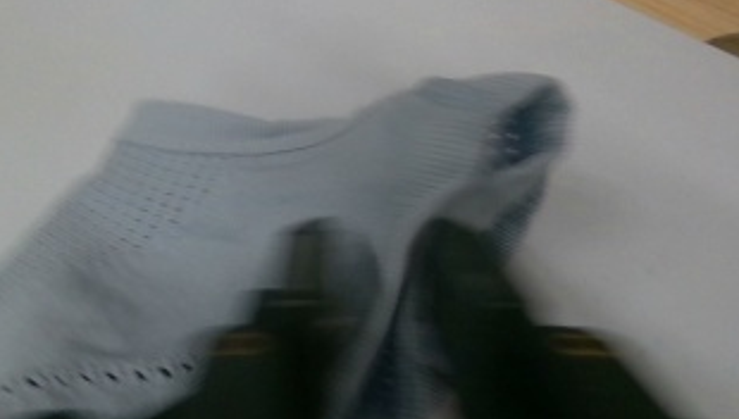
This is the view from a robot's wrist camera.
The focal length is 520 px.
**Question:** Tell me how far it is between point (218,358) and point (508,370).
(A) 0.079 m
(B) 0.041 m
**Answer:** B

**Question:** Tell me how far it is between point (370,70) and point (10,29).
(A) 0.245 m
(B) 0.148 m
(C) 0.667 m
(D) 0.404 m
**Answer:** B

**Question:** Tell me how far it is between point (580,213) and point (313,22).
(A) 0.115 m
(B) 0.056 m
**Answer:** A

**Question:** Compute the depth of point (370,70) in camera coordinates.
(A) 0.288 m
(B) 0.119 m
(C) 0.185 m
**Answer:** C

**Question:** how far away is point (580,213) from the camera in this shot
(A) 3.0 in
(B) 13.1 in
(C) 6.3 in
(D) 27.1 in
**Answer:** C

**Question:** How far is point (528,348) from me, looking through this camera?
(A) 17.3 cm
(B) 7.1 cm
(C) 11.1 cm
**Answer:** B

